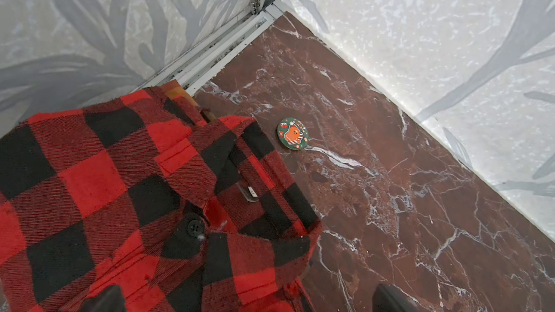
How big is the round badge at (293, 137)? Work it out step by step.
True size: about 4.7 cm
Opposite edges: (287, 118), (297, 149)
Size in the image = sqrt((297 - 287)^2 + (149 - 118)^2) = 33 px
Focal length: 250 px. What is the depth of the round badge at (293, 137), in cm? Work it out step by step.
Depth = focal length * true size / size in the image = 250 * 4.7 / 33 = 35.6 cm
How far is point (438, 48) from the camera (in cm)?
41.9
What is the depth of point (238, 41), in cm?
42.2
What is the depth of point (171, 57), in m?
0.410
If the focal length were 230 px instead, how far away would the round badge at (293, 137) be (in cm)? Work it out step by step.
Depth = focal length * true size / size in the image = 230 * 4.7 / 33 = 32.8 cm
